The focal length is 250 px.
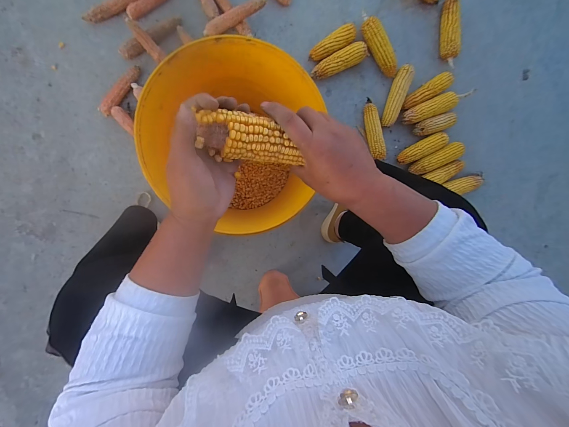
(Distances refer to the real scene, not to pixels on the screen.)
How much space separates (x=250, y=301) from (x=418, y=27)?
0.973 metres

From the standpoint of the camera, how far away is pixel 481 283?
0.864ft

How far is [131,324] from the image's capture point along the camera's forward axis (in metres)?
0.234

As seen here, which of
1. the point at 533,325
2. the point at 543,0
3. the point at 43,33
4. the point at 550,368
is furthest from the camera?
the point at 543,0

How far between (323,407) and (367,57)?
830 mm

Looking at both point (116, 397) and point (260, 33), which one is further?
point (260, 33)

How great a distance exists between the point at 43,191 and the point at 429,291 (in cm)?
88.4

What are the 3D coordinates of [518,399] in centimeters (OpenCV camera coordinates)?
(14.7, 11.7, 15.4)

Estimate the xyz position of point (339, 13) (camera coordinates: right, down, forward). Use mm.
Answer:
(161, -588, 724)

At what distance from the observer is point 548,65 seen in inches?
29.51

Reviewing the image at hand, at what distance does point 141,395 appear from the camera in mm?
224

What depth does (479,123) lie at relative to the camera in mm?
759

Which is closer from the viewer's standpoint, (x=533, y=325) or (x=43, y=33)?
(x=533, y=325)

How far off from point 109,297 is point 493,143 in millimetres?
1004

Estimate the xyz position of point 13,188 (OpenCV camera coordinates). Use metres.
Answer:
(-0.691, -0.063, 0.629)

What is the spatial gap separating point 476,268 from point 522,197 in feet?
2.437

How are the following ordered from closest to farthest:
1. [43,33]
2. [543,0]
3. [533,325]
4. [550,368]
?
[550,368]
[533,325]
[43,33]
[543,0]

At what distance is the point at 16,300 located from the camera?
66.3cm

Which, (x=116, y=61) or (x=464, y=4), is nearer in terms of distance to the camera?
(x=116, y=61)

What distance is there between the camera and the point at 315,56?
68.7 cm

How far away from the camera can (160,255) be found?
0.818ft

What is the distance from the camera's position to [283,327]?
0.763 ft

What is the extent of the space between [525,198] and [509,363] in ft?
2.829
